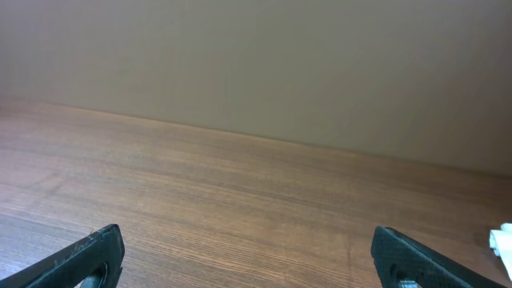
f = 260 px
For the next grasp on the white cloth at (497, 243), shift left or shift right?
right

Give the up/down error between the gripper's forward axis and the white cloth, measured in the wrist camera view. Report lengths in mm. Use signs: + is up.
-201

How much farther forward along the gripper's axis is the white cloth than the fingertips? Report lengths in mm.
195

